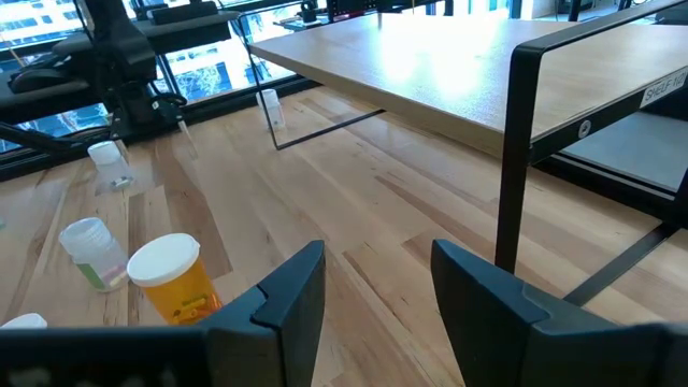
How big is the sideways gap from the hand to the white cap at (163,259), and which way?
A) 13 centimeters to the right B) 13 centimeters to the left
-> B
Forward gap along the gripper's pointing direction between gripper tips and the white cap at (163,259)?
A) 19 centimeters B) 10 centimeters
-> B
